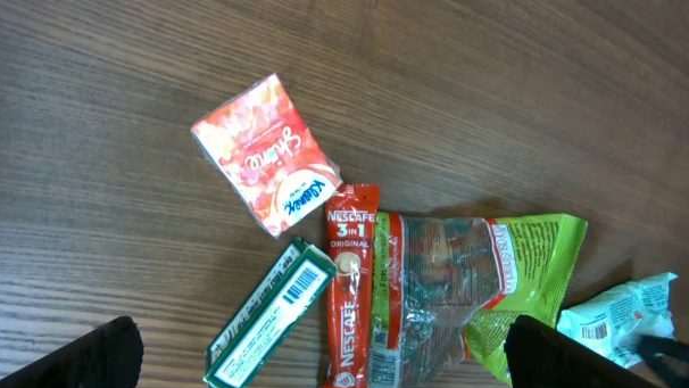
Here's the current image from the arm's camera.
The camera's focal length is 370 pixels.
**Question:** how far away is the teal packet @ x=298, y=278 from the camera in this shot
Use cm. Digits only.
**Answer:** 20.9

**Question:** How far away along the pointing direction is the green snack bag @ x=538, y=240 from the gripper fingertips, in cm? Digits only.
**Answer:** 15.2

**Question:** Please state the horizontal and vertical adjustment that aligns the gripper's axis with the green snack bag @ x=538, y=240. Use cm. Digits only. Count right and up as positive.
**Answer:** (+15.0, -6.4)

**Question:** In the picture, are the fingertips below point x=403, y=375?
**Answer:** no

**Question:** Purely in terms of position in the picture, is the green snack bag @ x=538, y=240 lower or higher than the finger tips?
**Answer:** higher

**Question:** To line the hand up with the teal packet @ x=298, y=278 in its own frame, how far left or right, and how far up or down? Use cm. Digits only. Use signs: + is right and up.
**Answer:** (-1.5, -5.6)

